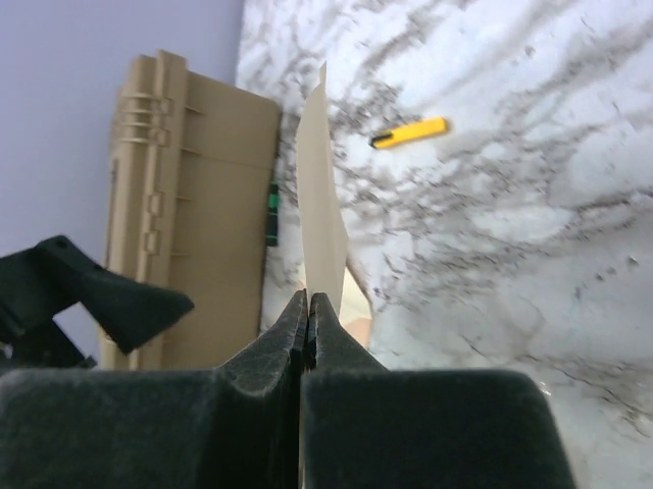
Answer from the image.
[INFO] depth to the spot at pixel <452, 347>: 33 cm
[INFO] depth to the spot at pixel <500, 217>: 30 cm
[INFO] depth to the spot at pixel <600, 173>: 25 cm
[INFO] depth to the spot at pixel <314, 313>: 12 cm
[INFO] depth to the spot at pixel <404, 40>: 40 cm
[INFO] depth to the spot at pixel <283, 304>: 58 cm
